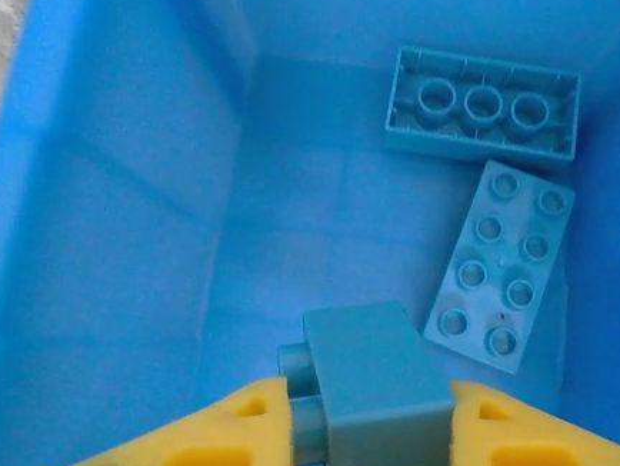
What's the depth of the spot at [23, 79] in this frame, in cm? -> Depth: 10.6 centimetres.
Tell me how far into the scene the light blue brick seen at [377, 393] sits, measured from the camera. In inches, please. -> Around 3.2 inches.
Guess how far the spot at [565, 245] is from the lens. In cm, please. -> 19.1 centimetres or so.
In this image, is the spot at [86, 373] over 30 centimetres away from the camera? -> No.
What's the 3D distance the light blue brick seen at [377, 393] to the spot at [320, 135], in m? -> Straight line: 0.144 metres.
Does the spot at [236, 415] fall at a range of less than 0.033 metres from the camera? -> No.
